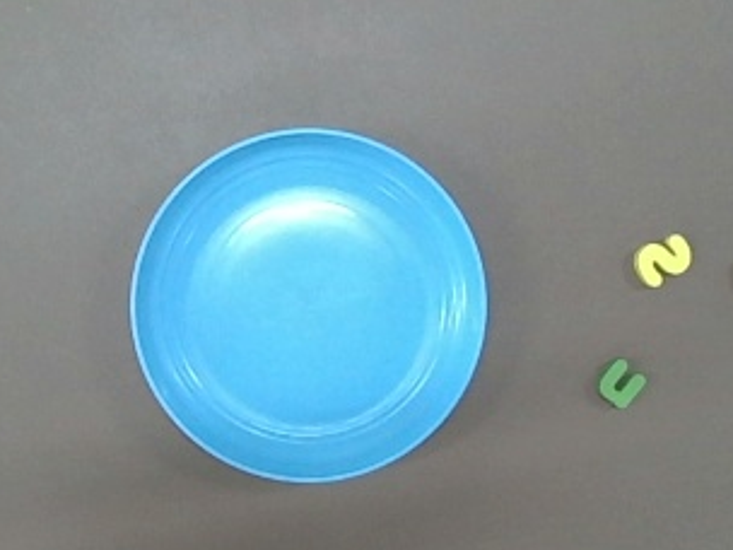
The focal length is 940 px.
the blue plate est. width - 19.6 cm.
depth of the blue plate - 53.6 cm.
